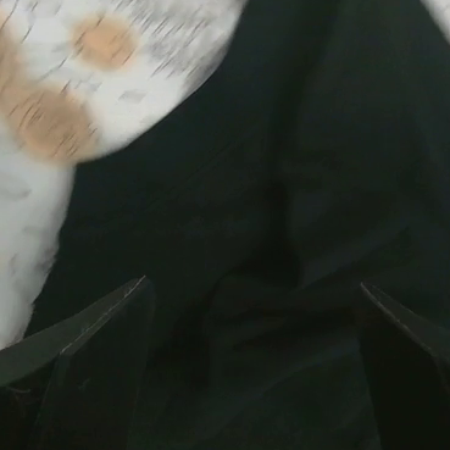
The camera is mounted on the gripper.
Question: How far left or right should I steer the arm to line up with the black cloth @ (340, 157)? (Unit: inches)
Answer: 1.6 inches right

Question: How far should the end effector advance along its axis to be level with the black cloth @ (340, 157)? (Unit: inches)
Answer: 3.6 inches

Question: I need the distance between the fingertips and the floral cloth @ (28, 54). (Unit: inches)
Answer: 4.9 inches

